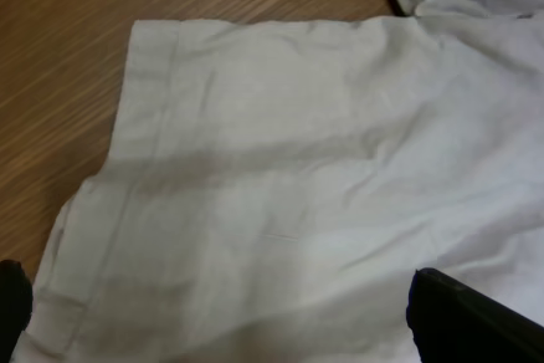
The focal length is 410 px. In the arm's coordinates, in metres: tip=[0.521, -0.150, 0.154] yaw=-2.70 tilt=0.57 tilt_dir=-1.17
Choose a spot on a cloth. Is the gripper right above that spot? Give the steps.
Cloth: at (344, 153)
Where the gripper would land: (210, 222)
Gap right in the image ≈ 0.085 m
Gap up in the image ≈ 0.044 m
Image right, in the arm's axes = (cos(yaw), sin(yaw)) = (cos(-2.70), sin(-2.70)) = (-0.904, -0.427)
Image up, in the arm's axes = (-sin(yaw), cos(yaw)) = (0.427, -0.904)
Move = gap right * image right + gap up * image up = 0.085 * (-0.904, -0.427) + 0.044 * (0.427, -0.904) = (-0.058, -0.076) m
Target = tip + move = (0.521, -0.150) + (-0.058, -0.076) = (0.463, -0.226) m
Length of the move = sqrt((-0.058)^2 + (-0.076)^2) = 0.096 m
Lined up (within 0.02 m)? 0.096 >= 0.02, so no
